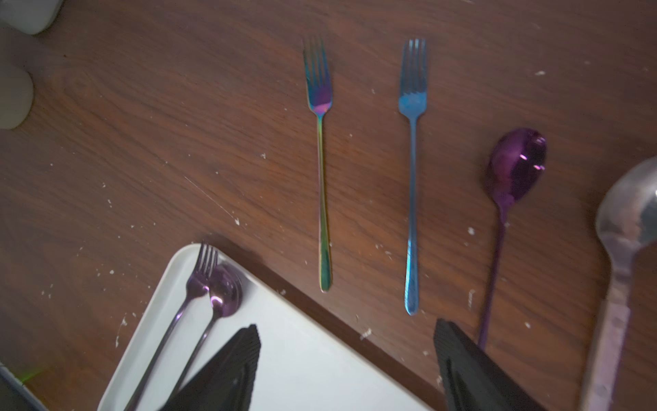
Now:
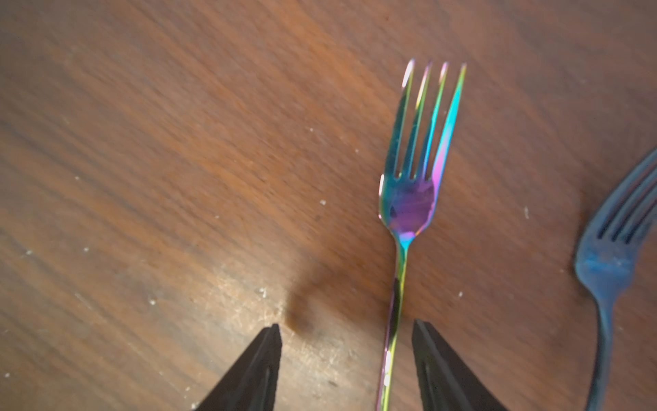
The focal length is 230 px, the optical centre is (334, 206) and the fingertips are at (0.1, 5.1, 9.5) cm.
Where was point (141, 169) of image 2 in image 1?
[211, 114]
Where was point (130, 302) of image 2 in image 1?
[207, 174]
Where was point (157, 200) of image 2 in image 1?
[217, 126]
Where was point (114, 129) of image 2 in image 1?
[200, 101]
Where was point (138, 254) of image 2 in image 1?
[210, 151]
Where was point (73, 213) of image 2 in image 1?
[184, 140]
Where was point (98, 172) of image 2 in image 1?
[194, 120]
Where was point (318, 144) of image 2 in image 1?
[280, 86]
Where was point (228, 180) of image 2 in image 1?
[246, 110]
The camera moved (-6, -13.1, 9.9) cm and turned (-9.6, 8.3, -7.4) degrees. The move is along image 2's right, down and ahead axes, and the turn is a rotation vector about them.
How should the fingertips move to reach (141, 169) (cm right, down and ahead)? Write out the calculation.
Match in image 1: (211, 114)
Lens distortion: small, but non-square pixels can throw off triangulation
Depth by eye ~ 10.5 cm
Right of the camera = (x - centre x) * depth / focal length = (141 - 334) * 10.5 / 230 = -8.8 cm
Down from the camera = (y - centre y) * depth / focal length = (169 - 206) * 10.5 / 230 = -1.7 cm
From the fingertips = (right, down, depth) - fingertips = (-8.8, -1.7, 10.5) - (0.1, 5.1, 9.5) = (-8.9, -6.8, 1.0) cm
Between the fingers? no
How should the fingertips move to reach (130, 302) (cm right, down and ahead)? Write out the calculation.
Match in image 1: (207, 174)
Lens distortion: small
Corrected for the turn = (207, 174) rotated by (9.6, -8.3, 7.4) degrees = (161, 107)
Shift in y = 107 - 302 = -195 px
Pixels from centre = 107 - 206 = -99 px
Depth = (focal length * move down - pixels from centre * move ahead) / shift = (230 * (-13.1) - (-99) * 9.9) / (-195) = (-3013 - (-980.1)) / (-195) = -2032.9 / (-195) = 10.4 cm
Right of the camera ~ -9.2 cm
Down from the camera ~ 4.1 cm
From the fingertips = (right, down, depth) - fingertips = (-9.2, 4.1, 10.4) - (0.1, 5.1, 9.5) = (-9.3, -1.0, 0.9) cm
Between the fingers? no
